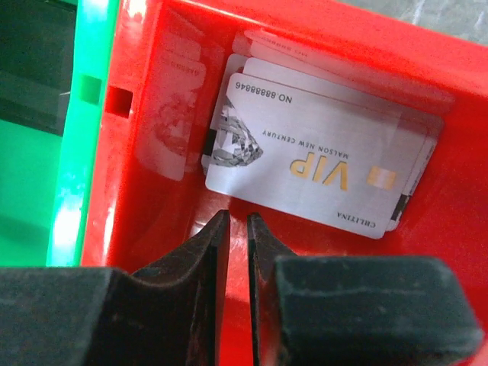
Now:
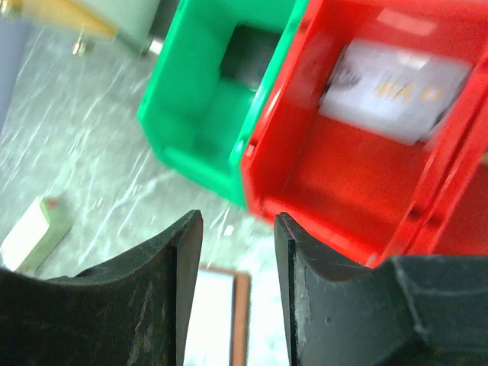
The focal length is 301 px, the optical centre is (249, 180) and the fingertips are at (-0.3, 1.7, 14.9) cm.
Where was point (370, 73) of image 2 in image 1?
[278, 139]
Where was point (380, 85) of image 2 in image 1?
[300, 158]
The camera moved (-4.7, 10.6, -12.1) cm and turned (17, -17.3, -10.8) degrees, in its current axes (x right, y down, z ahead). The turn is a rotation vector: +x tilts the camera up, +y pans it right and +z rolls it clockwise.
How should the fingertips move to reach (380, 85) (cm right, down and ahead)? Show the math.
Match in image 1: (300, 158)
Lens distortion: small
With the camera's turn undone = (300, 158) rotated by (-17, 17.3, 10.8) degrees = (400, 272)
Shift in y = 272 - 85 = 187 px
Pixels from centre = 272 - 180 = 92 px
Depth = (focal length × move down - pixels from centre × move ahead) / shift = (301 × 10.6 - 92 × (-12.1)) / 187 = (3190.6 - (-1113.2)) / 187 = 4303.8 / 187 = 23.0 cm
Right of the camera ≈ 10.1 cm
Down from the camera ≈ -7.4 cm
Offset = (right, down, depth) - fingertips = (10.1, -7.4, 23.0) - (-0.3, 1.7, 14.9) = (10.4, -9.1, 8.1) cm
Between the fingers? no
